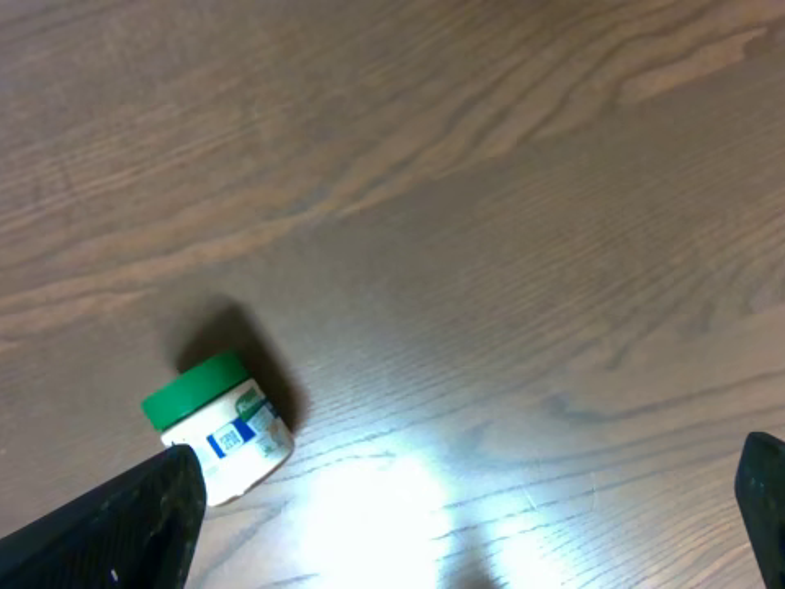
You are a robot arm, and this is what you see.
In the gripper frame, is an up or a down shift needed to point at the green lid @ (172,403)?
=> Down
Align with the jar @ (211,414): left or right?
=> Left
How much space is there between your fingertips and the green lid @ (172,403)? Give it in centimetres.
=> 29.2 centimetres
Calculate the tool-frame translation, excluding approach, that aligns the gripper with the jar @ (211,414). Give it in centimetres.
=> Left by 15.2 centimetres, then down by 13.0 centimetres
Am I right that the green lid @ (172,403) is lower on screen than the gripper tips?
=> No
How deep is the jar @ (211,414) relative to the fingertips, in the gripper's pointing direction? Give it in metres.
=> 0.189 metres
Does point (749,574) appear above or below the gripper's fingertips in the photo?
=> Below
